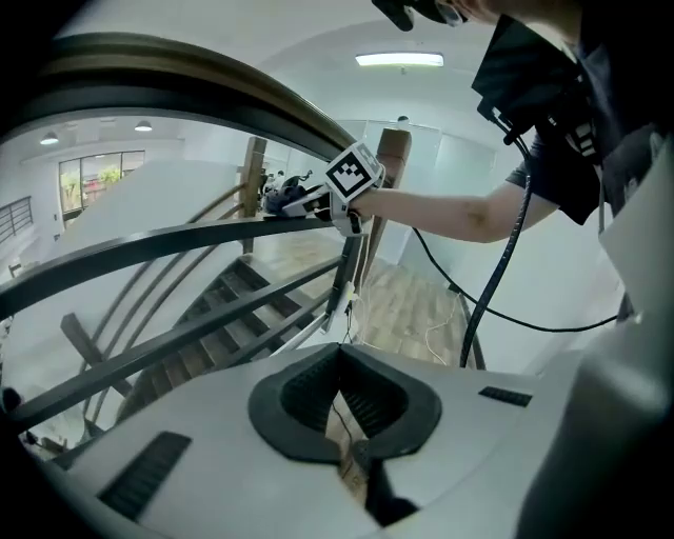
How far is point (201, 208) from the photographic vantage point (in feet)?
3.780

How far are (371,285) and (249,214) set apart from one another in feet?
5.198

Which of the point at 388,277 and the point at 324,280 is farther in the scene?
the point at 388,277

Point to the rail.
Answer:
(211,84)

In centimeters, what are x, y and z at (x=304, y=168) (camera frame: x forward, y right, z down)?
(305.9, -70.5, -214.9)

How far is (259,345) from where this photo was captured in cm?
41.5

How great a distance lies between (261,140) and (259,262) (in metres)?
1.261

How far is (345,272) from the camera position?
2.424 ft

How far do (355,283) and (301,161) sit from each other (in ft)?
11.009

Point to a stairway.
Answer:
[221, 305]

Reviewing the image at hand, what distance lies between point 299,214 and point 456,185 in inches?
105.47

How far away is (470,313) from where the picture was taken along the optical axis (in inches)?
62.77

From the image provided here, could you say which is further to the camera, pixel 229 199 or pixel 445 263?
pixel 445 263

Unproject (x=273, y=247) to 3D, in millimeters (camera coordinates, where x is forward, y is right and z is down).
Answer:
(2083, -884, -284)

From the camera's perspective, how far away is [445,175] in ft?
6.264

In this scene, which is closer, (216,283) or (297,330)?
(297,330)

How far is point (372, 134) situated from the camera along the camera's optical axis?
223.3 centimetres

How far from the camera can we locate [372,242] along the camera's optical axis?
866 millimetres

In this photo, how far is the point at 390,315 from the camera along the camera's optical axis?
4.726 ft
